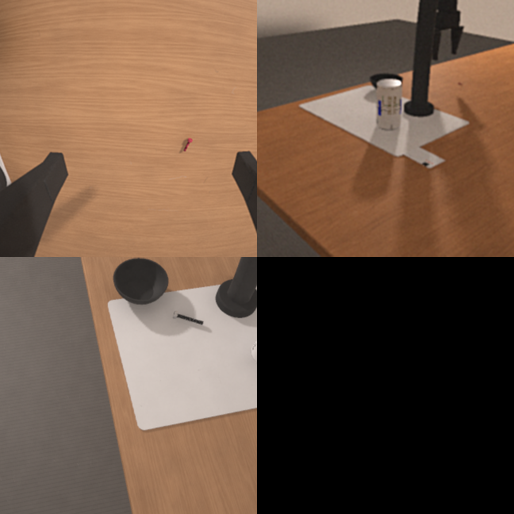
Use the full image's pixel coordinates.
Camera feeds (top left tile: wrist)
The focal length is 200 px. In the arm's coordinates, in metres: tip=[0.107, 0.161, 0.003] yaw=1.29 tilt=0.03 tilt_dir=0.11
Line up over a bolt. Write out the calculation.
Bolt: pixel (189, 141)
Going straight down, the gripper lands at: (148, 104)
Error right in the image ≈ 0.045 m
Error up in the image ≈ -0.041 m
Image right, in the arm's axes = (cos(yaw), sin(yaw)) = (cos(1.29), sin(1.29)) = (0.277, 0.961)
Image up, in the arm's axes = (-sin(yaw), cos(yaw)) = (-0.961, 0.277)
Move = error right * image right + error up * image up = 0.045 * (0.277, 0.961) + (-0.041) * (-0.961, 0.277) = (0.052, 0.032) m
New position = tip + move = (0.107, 0.161) + (0.052, 0.032) = (0.159, 0.193) m
Distance to move = sqrt(0.052^2 + 0.032^2) = 0.061 m
Lined up to begin with (within 0.02 m)? 0.061 >= 0.02, so no
